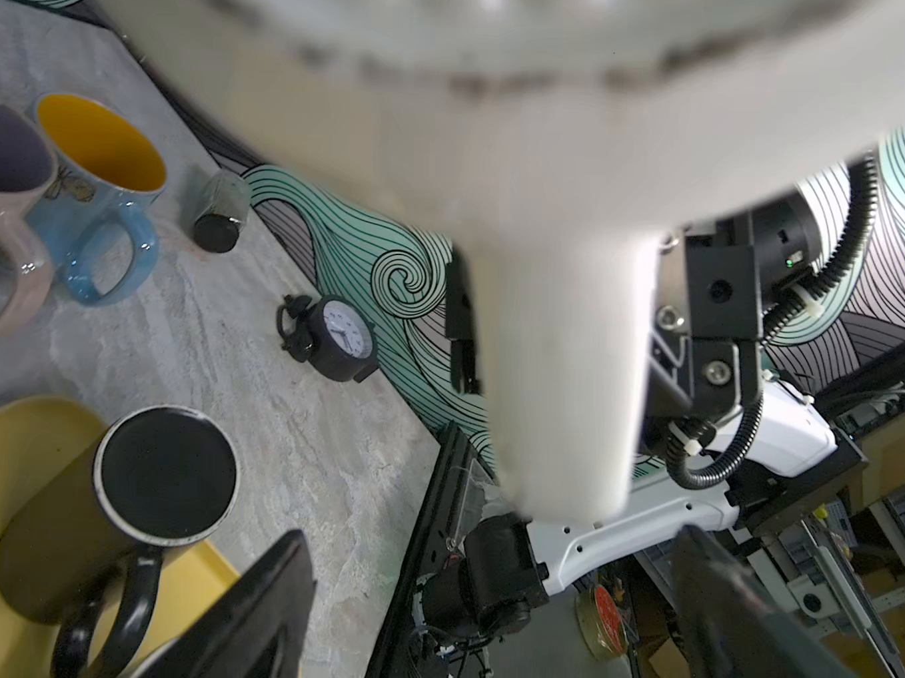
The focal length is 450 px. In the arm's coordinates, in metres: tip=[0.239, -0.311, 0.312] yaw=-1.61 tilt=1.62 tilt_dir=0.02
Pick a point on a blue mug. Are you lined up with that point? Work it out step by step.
Blue mug: pixel (103, 192)
Going straight down, the gripper lands: below the picture
Offset right in the picture ≈ -0.187 m
Offset up in the picture ≈ 0.243 m
Picture right, in the arm's axes = (cos(yaw), sin(yaw)) = (cos(-1.61), sin(-1.61)) = (-0.039, -0.999)
Picture up, in the arm's axes = (-sin(yaw), cos(yaw)) = (0.999, -0.039)
Move = offset right × picture right + offset up × picture up = -0.187 × (-0.039, -0.999) + 0.243 × (0.999, -0.039) = (0.250, 0.177) m
Target = tip + move = (0.239, -0.311) + (0.250, 0.177) = (0.489, -0.134) m
Length of the move = √(0.250² + 0.177²) = 0.306 m
Lined up (within 0.02 m)? 0.306 ≥ 0.02, so no
